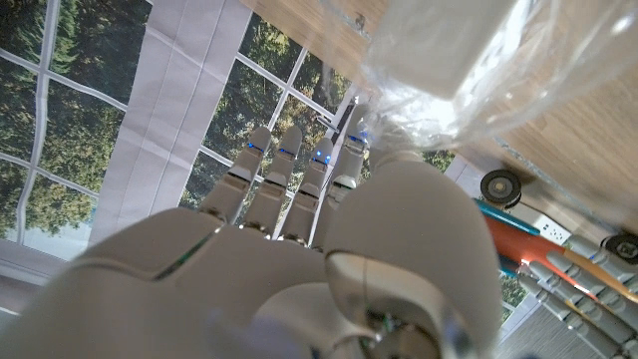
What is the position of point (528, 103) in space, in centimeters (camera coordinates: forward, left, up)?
(17.0, -15.8, 5.9)

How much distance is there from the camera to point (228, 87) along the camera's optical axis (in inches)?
18.30

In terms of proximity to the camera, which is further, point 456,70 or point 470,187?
point 470,187

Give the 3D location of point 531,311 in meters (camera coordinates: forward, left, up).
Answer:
(0.789, -0.744, -0.410)

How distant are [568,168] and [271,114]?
1.549 ft

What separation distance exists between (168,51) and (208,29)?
0.286 feet

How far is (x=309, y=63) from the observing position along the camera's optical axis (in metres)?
0.467

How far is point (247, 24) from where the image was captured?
43.3 centimetres

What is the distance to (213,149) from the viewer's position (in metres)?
0.496

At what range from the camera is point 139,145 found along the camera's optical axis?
477 mm

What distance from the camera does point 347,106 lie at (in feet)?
1.654

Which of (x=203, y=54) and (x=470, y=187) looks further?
(x=470, y=187)

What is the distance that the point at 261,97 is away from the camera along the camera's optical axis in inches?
18.78

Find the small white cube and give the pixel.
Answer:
(438, 50)

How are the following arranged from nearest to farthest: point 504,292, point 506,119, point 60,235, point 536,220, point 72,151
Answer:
1. point 506,119
2. point 72,151
3. point 60,235
4. point 536,220
5. point 504,292

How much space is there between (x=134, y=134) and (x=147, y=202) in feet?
0.481

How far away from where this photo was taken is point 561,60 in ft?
0.387

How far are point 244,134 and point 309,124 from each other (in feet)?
0.480
